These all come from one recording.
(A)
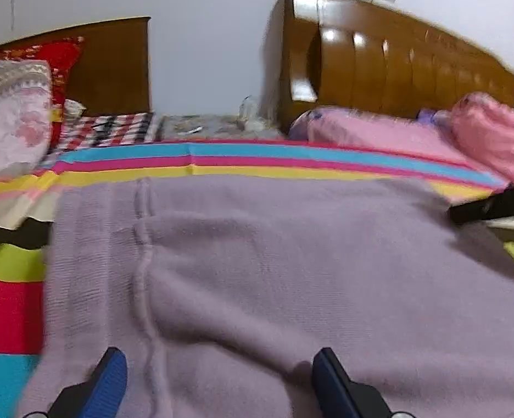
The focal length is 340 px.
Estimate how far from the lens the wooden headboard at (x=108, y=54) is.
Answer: 50.4 in
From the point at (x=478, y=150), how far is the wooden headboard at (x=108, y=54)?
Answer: 60.9 in
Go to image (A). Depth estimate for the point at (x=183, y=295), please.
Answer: 5.1 in
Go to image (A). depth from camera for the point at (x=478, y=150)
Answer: 43.7 in
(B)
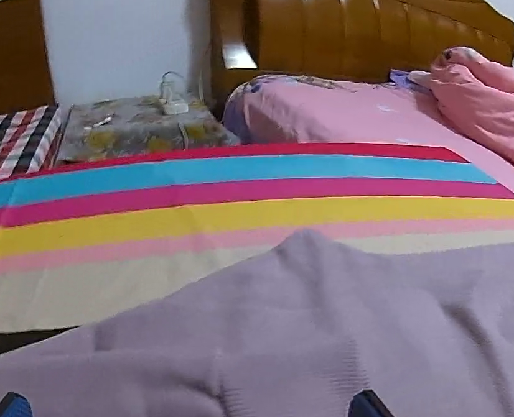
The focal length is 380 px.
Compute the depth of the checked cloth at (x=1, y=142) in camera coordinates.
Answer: 37.7 in
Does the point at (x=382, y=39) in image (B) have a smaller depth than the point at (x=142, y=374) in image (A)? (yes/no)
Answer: no
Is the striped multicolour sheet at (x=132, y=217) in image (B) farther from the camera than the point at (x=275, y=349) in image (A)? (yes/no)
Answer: yes
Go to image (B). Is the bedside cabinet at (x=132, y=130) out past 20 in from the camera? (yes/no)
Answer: yes
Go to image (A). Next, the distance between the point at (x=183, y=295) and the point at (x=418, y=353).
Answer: 4.0 in
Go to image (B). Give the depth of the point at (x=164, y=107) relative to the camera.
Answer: 48.5 in
